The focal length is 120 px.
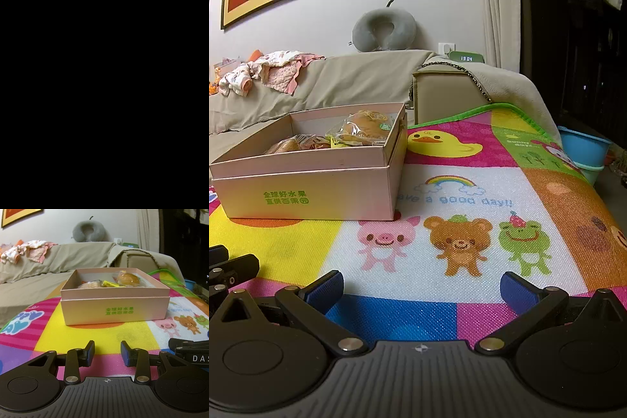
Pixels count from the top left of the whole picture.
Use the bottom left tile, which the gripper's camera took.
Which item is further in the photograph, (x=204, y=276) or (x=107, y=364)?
(x=204, y=276)

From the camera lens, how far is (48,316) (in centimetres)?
24.2

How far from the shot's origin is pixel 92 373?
13.4 centimetres

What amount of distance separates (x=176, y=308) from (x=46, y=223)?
151.3cm

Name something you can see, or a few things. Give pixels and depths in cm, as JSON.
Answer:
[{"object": "covered sofa", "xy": [26, 273], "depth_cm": 101.9}, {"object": "yellow packet", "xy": [110, 284], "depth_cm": 32.4}, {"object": "pink cardboard box", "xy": [115, 311], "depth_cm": 21.3}, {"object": "colourful play mat", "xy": [78, 335], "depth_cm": 19.6}]

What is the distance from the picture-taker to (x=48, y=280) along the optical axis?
0.78 m

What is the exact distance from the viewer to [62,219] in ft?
3.21

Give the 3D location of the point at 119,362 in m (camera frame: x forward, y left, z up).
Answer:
(0.148, -0.019, -0.065)

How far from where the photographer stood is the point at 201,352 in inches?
3.27

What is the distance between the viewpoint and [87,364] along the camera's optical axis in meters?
0.10

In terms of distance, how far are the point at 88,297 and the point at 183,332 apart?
19.0cm

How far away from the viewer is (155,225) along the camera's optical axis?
68.3cm

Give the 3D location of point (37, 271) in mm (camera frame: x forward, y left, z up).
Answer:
(1024, 671, 427)

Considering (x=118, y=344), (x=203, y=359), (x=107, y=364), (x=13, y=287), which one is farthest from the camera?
(x=13, y=287)

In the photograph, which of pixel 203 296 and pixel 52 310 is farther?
pixel 203 296

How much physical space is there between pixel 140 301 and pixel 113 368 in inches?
4.90

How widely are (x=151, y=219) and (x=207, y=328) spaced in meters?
0.92

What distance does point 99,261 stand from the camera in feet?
3.38
